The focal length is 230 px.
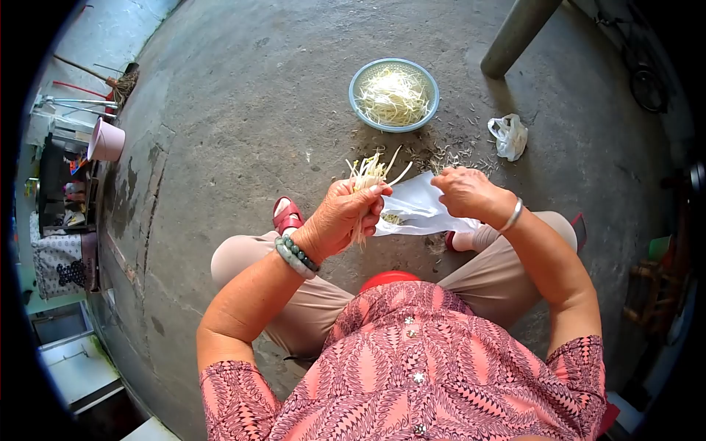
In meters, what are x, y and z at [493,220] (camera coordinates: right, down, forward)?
(0.183, 0.006, 0.271)

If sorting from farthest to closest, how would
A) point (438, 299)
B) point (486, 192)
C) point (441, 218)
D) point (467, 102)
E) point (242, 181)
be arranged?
1. point (242, 181)
2. point (467, 102)
3. point (441, 218)
4. point (438, 299)
5. point (486, 192)

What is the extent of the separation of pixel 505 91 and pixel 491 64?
5.87 inches

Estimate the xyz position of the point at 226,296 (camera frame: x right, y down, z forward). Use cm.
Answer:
(-16.6, 10.1, 23.2)

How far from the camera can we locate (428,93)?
2.176 feet

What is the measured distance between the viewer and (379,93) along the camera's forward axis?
645mm

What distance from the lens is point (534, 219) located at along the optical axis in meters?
0.24

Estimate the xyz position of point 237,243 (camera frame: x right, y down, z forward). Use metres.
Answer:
(-0.204, 0.046, 0.334)

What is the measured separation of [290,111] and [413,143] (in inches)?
19.21

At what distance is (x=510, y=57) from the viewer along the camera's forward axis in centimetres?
52.2

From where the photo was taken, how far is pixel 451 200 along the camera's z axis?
0.33 meters

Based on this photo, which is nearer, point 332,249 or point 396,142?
point 332,249

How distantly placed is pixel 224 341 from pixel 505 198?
419 mm

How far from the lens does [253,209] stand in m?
0.79

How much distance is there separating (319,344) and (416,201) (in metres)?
0.46

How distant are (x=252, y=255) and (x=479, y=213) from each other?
13.40 inches

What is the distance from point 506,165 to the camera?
2.315ft

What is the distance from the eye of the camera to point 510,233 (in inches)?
10.37

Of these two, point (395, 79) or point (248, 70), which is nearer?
point (395, 79)

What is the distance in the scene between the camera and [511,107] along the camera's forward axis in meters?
0.71

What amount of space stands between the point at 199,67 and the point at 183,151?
23.44 inches

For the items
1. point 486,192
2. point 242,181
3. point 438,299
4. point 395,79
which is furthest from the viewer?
point 242,181

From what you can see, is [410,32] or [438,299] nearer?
[438,299]
